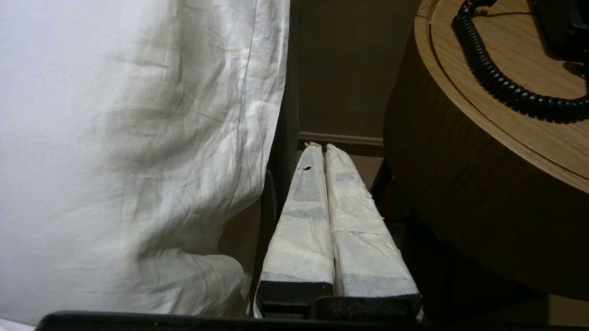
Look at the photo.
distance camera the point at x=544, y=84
The distance from the camera to the point at x=544, y=84 comes out to 26.4 cm.

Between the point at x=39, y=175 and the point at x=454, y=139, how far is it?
The distance from the point at x=454, y=139 to the point at x=39, y=175 is 30.0 cm.

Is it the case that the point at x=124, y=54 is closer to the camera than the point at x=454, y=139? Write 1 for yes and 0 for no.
1

